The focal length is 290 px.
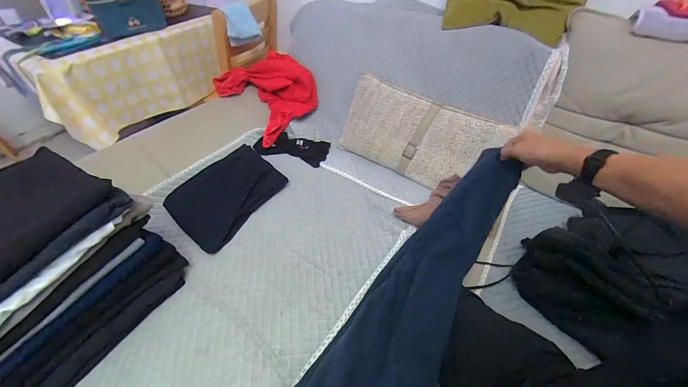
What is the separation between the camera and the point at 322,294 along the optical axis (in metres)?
0.755

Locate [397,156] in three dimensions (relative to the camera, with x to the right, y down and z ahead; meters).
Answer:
(0.198, -0.139, 1.083)

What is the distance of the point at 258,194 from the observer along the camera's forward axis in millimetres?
1040

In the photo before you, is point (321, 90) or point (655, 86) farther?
point (321, 90)

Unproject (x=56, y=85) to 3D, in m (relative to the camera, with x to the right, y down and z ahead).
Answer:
(-1.114, -0.417, 1.124)

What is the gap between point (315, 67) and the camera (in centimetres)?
131.8

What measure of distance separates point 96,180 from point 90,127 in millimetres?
844

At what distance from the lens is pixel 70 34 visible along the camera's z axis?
4.290 feet

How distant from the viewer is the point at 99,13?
1.303 meters

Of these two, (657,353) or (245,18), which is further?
(245,18)

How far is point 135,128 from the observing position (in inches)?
57.32

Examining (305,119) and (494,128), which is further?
(305,119)

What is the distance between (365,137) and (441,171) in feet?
1.059

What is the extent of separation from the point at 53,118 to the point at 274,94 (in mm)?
873

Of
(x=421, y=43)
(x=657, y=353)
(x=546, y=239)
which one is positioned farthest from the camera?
(x=421, y=43)

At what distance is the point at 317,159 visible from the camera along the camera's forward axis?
1.205m

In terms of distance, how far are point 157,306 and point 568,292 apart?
1028 millimetres

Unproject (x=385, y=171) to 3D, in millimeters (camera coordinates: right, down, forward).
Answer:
(162, -86, 1131)

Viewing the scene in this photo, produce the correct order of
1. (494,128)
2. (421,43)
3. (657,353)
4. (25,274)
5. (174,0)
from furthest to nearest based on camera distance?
(174,0) → (421,43) → (494,128) → (657,353) → (25,274)

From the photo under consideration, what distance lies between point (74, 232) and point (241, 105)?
0.960 meters

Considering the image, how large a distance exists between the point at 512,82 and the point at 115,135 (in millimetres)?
1652

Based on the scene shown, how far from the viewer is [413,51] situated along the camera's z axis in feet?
3.664

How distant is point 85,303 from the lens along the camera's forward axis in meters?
0.638
